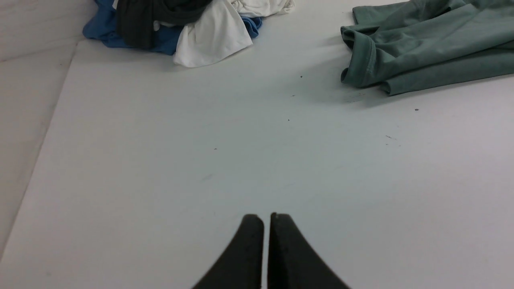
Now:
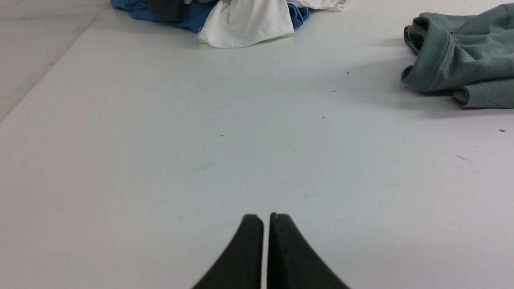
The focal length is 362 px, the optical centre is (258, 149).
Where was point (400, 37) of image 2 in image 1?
[339, 34]
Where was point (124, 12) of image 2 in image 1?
[98, 41]
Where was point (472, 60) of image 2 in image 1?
[390, 59]
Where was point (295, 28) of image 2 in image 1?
[253, 38]
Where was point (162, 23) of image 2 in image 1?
[137, 48]
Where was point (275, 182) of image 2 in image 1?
[261, 180]
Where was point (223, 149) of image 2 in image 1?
[218, 160]
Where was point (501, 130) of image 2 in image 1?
[416, 109]
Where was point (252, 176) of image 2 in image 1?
[245, 178]
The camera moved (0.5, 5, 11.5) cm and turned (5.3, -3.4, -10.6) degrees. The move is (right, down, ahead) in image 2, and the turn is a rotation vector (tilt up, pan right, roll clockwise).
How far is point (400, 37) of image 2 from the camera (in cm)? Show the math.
Match in image 1: (339, 34)
Lens distortion: small
With the camera's turn undone = (339, 34) rotated by (-5.3, 3.4, 10.6) degrees = (376, 87)
Disparity in y = 87 − 37 = 50 px
Pixels from centre = 87 − 149 = -62 px
Depth = (focal length × move down − pixels from centre × move ahead) ÷ disparity = (362 × 5 − (-62) × 11.5) ÷ 50 = (1810 − (-713)) ÷ 50 = 2523 ÷ 50 = 50.5 cm
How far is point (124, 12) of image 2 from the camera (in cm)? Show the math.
Match in image 1: (98, 41)
Lens distortion: small
With the camera's turn undone = (98, 41) rotated by (-5.3, 3.4, 10.6) degrees = (145, 54)
Disparity in y = 54 − 12 = 42 px
Pixels from centre = 54 − 149 = -95 px
Depth = (focal length × move down − pixels from centre × move ahead) ÷ disparity = (362 × 5 − (-95) × 11.5) ÷ 42 = (1810 − (-1092.5)) ÷ 42 = 2902.5 ÷ 42 = 69.1 cm
